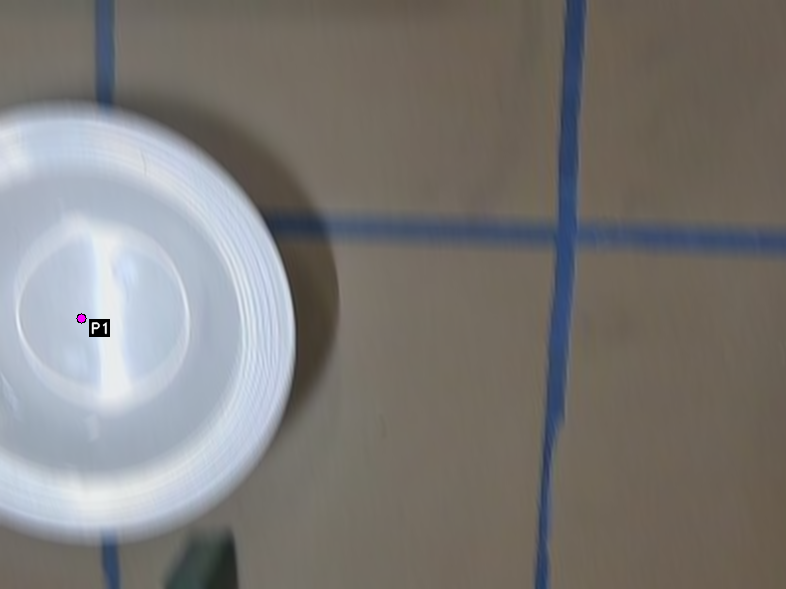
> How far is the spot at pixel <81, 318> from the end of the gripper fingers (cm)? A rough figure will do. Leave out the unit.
39
